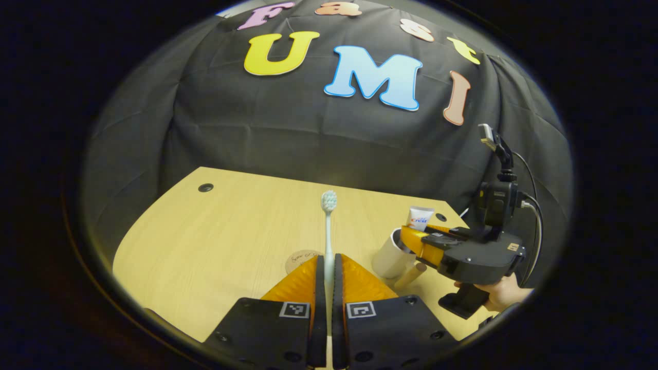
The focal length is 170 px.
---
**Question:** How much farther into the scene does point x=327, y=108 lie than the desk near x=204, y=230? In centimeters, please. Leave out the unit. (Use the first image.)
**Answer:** 33

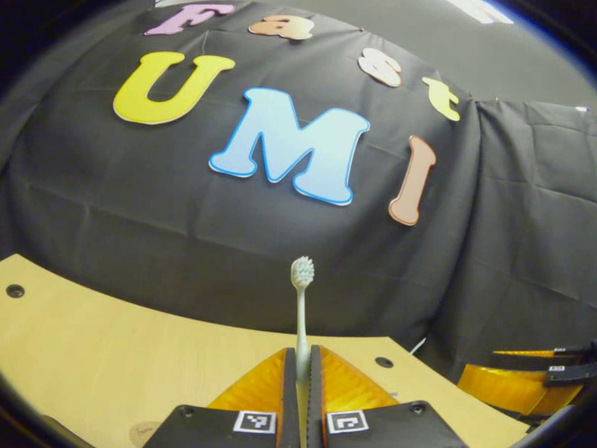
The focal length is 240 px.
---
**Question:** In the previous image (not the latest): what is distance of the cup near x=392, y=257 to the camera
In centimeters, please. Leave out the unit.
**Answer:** 28

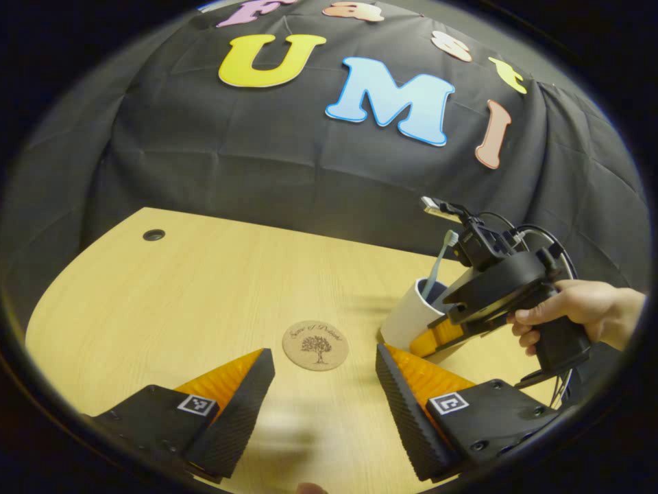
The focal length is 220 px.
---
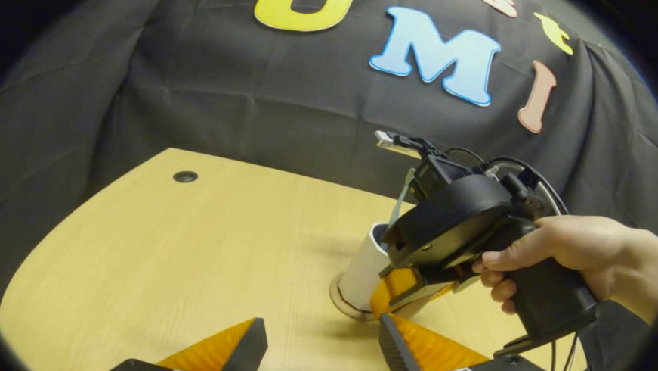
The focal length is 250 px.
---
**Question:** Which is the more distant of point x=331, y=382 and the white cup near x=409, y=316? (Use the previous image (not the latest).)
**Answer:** white cup near x=409, y=316

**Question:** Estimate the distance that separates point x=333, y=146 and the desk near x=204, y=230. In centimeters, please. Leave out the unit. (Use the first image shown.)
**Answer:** 62

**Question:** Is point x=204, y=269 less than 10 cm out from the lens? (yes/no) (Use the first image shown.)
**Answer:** No.

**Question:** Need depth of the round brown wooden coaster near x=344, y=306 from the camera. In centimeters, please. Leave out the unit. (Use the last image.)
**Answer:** 28

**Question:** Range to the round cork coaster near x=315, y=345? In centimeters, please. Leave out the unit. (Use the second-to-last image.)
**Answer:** 28

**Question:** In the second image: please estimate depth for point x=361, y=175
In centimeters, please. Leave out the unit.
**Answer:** 73

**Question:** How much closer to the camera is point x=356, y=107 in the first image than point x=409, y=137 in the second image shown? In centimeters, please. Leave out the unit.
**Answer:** 15

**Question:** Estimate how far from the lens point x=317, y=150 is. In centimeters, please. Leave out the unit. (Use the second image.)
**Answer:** 69

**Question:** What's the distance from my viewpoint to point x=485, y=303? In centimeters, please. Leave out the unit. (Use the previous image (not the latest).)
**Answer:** 16

